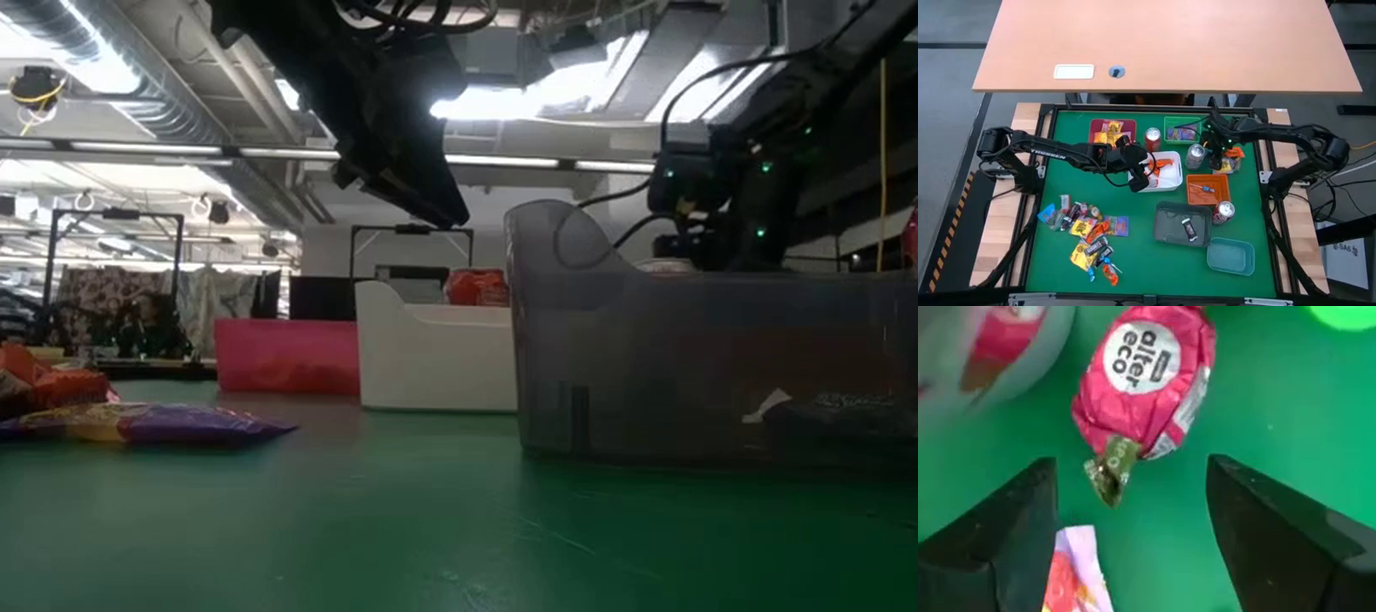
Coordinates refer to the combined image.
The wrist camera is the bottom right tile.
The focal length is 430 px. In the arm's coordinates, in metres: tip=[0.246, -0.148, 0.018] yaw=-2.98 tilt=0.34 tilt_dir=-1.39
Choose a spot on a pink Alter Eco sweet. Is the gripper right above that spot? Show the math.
Pink Alter Eco sweet: at (1145, 372)
Spot straight below the gripper: (1127, 481)
Error right in the image ≈ 0.005 m
Error up in the image ≈ 0.029 m
Image right, in the arm's axes = (cos(yaw), sin(yaw)) = (cos(-2.98), sin(-2.98)) = (-0.987, -0.161)
Image up, in the arm's axes = (-sin(yaw), cos(yaw)) = (0.161, -0.987)
Move = error right * image right + error up * image up = 0.005 * (-0.987, -0.161) + 0.029 * (0.161, -0.987) = (0.000, -0.029) m
New position = tip + move = (0.246, -0.148) + (0.000, -0.029) = (0.246, -0.177) m
Length of the move = sqrt(0.000^2 + (-0.029)^2) = 0.029 m
Lined up (within 0.02 m)? 0.029 >= 0.02, so no
